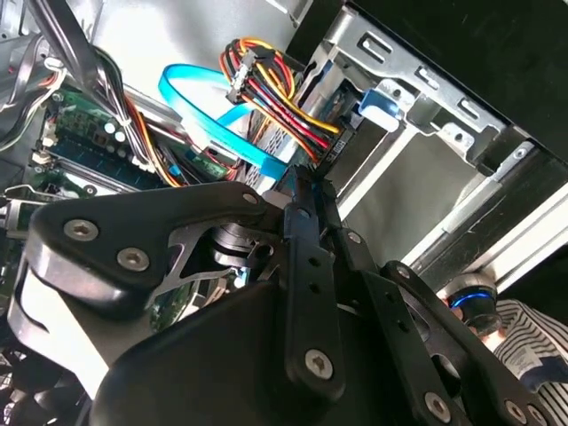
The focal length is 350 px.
camera-to-striped sleeve @ (524, 337) distance (cm) ... 68.1
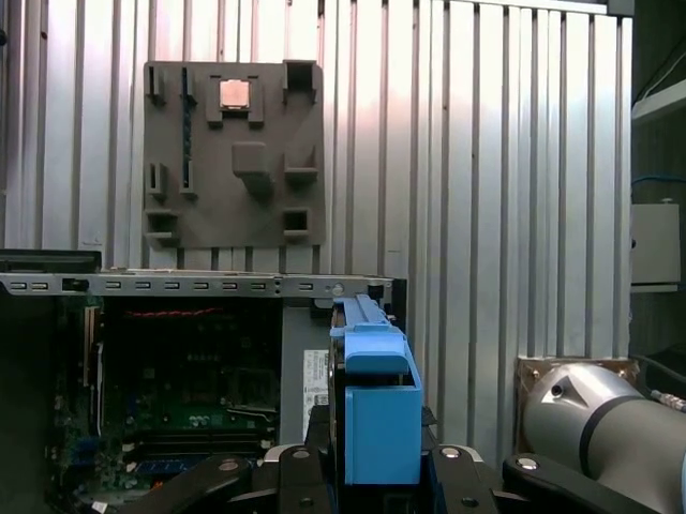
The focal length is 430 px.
camera-to-disk @ (375, 407) distance (cm) ... 11.2
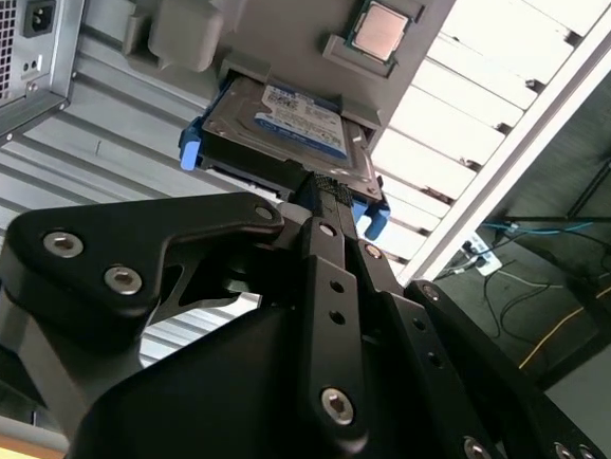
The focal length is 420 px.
camera-to-disk @ (288, 130) distance (cm) ... 24.8
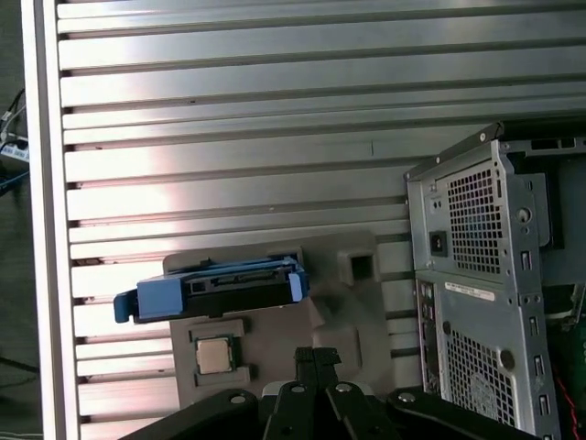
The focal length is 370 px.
camera-to-disk @ (220, 289) distance (cm) ... 22.1
